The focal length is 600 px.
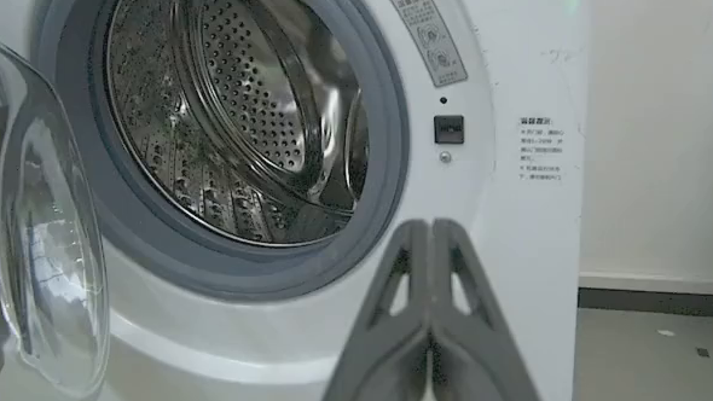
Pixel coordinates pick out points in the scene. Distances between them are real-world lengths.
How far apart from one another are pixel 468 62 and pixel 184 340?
39.5 cm

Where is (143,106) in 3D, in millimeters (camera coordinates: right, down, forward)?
(-221, -98, 649)

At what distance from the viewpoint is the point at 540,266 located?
0.441m

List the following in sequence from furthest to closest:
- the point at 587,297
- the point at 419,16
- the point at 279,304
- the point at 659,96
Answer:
the point at 587,297
the point at 659,96
the point at 279,304
the point at 419,16

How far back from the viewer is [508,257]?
0.447 meters

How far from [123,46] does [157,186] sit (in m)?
0.144

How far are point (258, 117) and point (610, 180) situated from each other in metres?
0.547

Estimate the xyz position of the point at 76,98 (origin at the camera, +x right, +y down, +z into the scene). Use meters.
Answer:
(-0.250, -0.092, 0.563)

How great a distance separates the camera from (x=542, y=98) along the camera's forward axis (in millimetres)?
391

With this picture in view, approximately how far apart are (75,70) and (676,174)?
794 mm

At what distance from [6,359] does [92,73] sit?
13.79 inches

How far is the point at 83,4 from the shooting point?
1.682 ft

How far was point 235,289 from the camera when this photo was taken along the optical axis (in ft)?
1.863

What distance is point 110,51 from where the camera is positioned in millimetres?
586

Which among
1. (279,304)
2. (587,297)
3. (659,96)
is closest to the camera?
(279,304)

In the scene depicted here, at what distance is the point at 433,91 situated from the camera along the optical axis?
0.433m

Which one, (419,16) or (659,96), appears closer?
(419,16)

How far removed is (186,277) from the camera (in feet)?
1.909

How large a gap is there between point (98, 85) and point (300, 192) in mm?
393

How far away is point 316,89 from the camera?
86.7 cm

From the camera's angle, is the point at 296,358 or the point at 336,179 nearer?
the point at 296,358

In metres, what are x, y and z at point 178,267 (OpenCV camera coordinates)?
(-0.167, 0.063, 0.584)
